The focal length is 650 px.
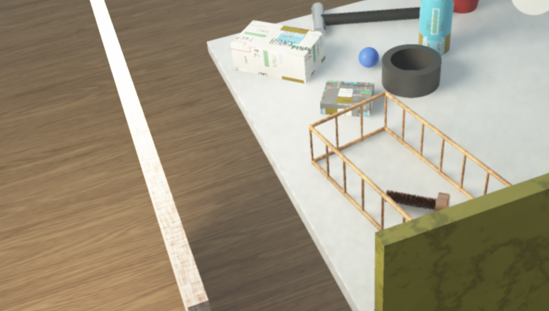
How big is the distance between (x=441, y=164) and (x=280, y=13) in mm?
1866

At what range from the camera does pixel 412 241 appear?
650 millimetres

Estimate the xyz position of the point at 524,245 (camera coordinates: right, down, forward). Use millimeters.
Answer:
(280, 100, 725)

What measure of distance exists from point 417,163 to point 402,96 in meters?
0.182

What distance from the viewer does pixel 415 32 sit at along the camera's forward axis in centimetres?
134.7

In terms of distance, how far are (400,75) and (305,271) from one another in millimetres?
705

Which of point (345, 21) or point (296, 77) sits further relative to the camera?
point (345, 21)

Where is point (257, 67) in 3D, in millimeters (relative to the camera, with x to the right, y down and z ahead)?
(-34, -172, 1270)

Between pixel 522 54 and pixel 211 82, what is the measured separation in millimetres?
1352

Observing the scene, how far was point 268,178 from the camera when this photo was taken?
77.42 inches

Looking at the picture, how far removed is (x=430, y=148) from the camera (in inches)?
41.99

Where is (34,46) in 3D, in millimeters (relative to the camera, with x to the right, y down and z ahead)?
(-1003, -455, 2728)

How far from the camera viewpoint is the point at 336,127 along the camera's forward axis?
1.045m

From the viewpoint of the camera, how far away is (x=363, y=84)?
1179mm

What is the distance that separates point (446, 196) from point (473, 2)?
0.610 metres

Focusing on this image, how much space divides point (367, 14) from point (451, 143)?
51.3cm

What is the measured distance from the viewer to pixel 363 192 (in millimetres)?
938

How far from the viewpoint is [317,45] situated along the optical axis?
124.9cm

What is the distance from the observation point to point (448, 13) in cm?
121.0
